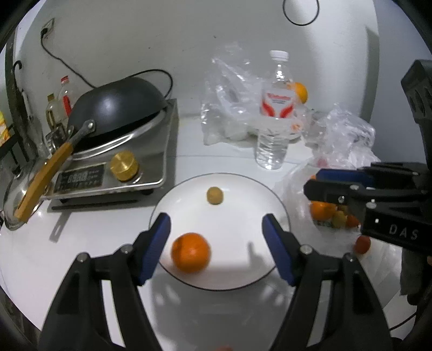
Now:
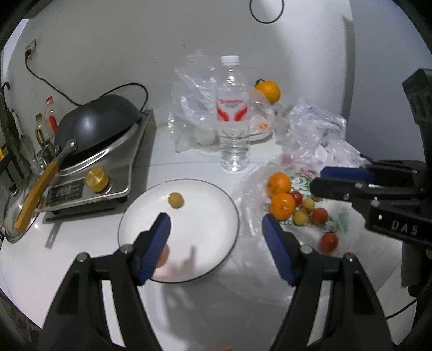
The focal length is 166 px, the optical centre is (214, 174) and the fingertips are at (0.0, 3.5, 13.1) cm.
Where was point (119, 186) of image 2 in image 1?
[149, 176]
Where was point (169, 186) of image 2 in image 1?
[207, 180]
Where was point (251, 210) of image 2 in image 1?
[298, 210]
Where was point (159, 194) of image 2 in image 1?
[196, 187]
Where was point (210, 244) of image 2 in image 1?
[255, 244]
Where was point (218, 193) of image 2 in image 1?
[264, 191]
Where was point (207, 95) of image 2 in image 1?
[248, 88]
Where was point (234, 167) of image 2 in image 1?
[269, 165]
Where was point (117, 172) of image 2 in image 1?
[147, 159]
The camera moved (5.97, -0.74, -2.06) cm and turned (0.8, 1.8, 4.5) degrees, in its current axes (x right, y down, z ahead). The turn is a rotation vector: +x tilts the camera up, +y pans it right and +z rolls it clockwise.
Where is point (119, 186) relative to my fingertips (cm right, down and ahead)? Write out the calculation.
Same point in image 1: (149, 176)
Lens distortion: too large to triangulate
Estimated depth ≈ 23.3 cm
Right of the camera ≈ -15.3 cm
Down from the camera ≈ 2.0 cm
Offset = (right, down, depth) - fingertips = (-15.3, 2.0, 23.3) - (0.0, 3.5, 13.1) = (-15.3, -1.5, 10.2) cm
Between the fingers? no
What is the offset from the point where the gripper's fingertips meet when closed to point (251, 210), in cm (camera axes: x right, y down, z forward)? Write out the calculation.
Same point in image 1: (298, 210)
Lens distortion: too large to triangulate
Estimated depth ≈ 19.9 cm
Right of the camera ≈ 4.6 cm
Down from the camera ≈ 4.5 cm
Offset = (right, down, depth) - fingertips = (4.6, 4.5, 19.9) - (0.0, 3.5, 13.1) = (4.6, 1.0, 6.8) cm
Between the fingers? no
